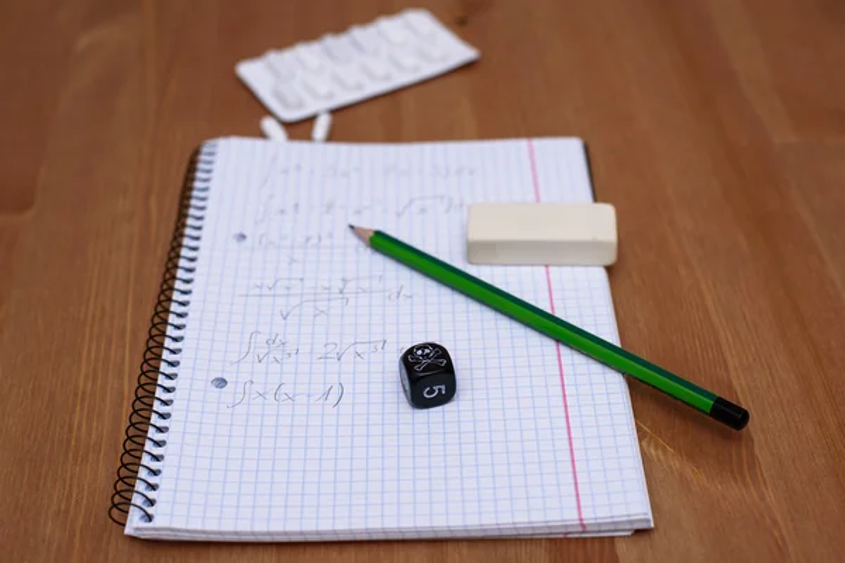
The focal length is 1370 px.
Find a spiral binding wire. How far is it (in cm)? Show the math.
Location: (162, 352)
Edge pixels: (123, 524), (204, 144)
Size in the image = √((204 - 123)² + (524 - 144)²) = 389 px
Physical size ≈ 12.6 cm
Distance = focal length · physical size / size in the image = 1370 · 12.6 / 389 = 44.4 cm
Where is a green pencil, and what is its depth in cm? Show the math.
Location: (555, 327)
Edge pixels: (349, 225), (747, 422)
Size in the image = √((747 - 349)² + (422 - 225)²) = 444 px
Physical size ≈ 14.3 cm
Distance = focal length · physical size / size in the image = 1370 · 14.3 / 444 = 44.1 cm
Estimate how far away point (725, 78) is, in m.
0.558
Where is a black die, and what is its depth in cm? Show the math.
Location: (427, 375)
Edge pixels: (421, 344), (434, 406)
Size in the image = √((434 - 421)² + (406 - 344)²) = 63 px
Physical size ≈ 2.0 cm
Distance = focal length · physical size / size in the image = 1370 · 2.0 / 63 = 43.5 cm
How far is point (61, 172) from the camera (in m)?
0.527
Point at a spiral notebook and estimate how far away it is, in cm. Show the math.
Location: (334, 345)
Edge pixels: (152, 332), (626, 391)
Size in the image = √((626 - 152)² + (391 - 332)²) = 478 px
Physical size ≈ 15.2 cm
Distance = focal length · physical size / size in the image = 1370 · 15.2 / 478 = 43.6 cm
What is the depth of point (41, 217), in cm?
50.7
